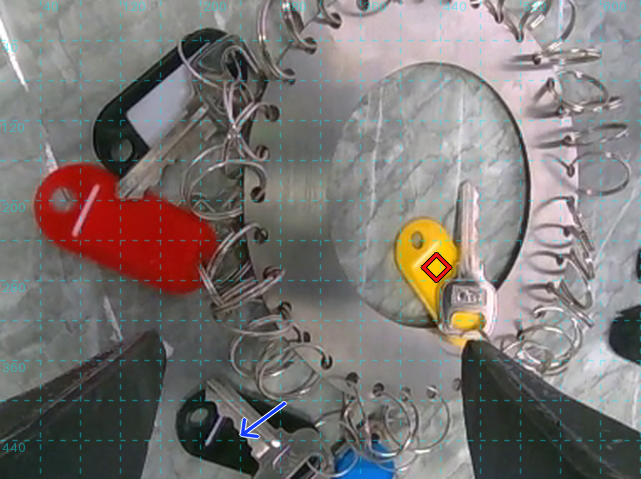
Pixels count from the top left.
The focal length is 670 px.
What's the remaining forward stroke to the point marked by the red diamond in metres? approx. 0.062 m
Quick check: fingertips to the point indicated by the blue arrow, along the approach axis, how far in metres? approx. 0.006 m
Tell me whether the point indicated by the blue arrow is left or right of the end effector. left
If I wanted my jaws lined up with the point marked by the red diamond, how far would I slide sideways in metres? 0.039 m to the right
